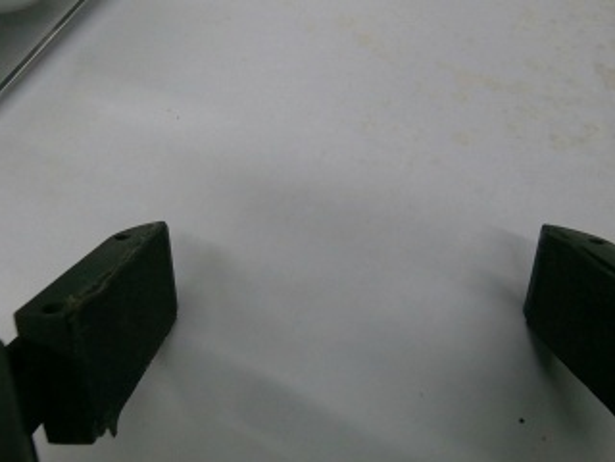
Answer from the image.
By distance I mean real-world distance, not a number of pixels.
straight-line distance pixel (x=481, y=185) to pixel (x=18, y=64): 19.5 centimeters.
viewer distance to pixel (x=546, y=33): 16.8 centimeters.
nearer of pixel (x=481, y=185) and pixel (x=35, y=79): Pixel (x=481, y=185).
